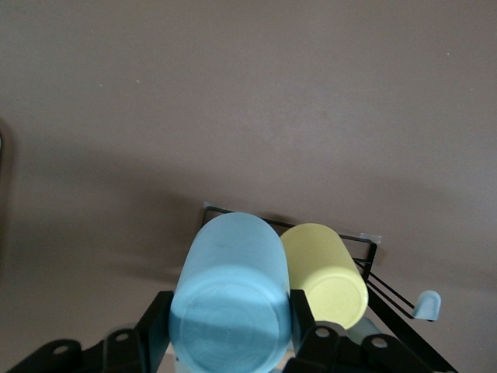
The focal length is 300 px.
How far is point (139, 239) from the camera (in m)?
0.365
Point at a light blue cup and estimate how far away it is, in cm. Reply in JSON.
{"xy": [230, 322], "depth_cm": 13.5}
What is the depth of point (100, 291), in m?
0.369
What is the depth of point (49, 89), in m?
0.326
